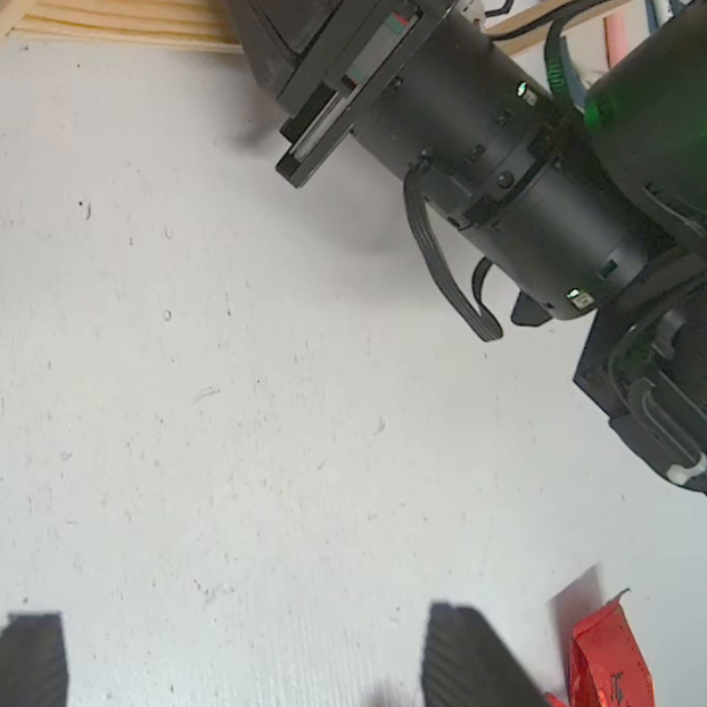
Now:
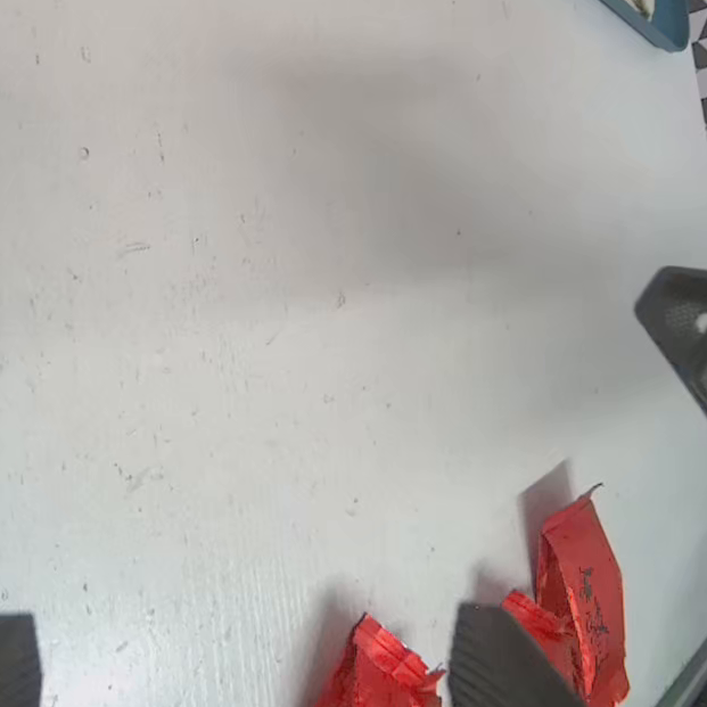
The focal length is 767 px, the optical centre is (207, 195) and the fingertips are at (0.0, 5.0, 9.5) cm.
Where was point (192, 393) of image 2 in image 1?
[256, 516]
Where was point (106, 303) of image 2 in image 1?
[185, 441]
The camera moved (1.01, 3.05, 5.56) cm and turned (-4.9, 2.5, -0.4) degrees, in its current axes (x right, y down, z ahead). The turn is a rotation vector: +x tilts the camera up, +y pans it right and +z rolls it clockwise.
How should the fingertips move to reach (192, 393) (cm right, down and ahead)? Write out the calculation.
In image 1: (256, 516)
Lens distortion: small, but non-square pixels can throw off triangulation
Depth ≈ 25.5 cm
Right of the camera ≈ -0.5 cm
Down from the camera ≈ 6.1 cm
From the fingertips = (right, down, depth) - fingertips = (-0.5, 6.1, 25.5) - (0.0, 5.0, 9.5) = (-0.5, 1.1, 16.0) cm
Between the fingers? no
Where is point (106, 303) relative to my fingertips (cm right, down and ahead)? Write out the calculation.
In image 1: (185, 441)
Lens distortion: small, but non-square pixels can throw off triangulation
Depth ≈ 23.8 cm
Right of the camera ≈ -3.2 cm
Down from the camera ≈ 3.1 cm
From the fingertips = (right, down, depth) - fingertips = (-3.2, 3.1, 23.8) - (0.0, 5.0, 9.5) = (-3.2, -1.9, 14.3) cm
Between the fingers? no
